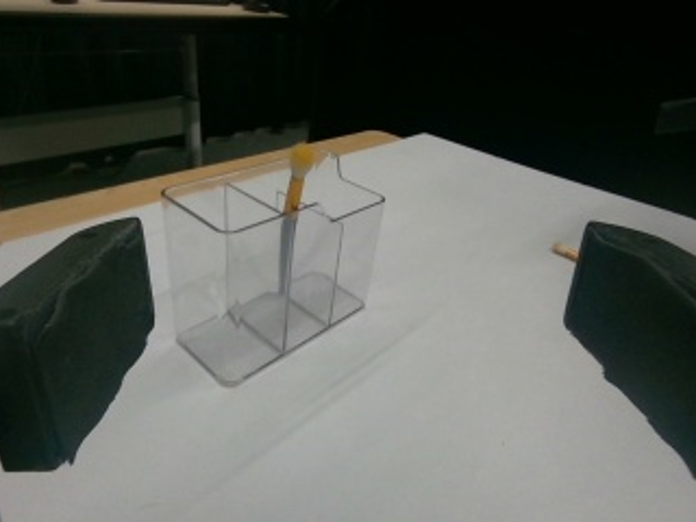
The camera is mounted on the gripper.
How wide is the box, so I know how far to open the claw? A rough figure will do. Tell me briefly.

In reality, the box is 13 centimetres wide.

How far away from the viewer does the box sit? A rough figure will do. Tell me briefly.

The box appears at a camera distance of 25 centimetres.

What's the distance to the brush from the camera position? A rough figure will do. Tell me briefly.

The brush has a depth from the camera of 24 centimetres.

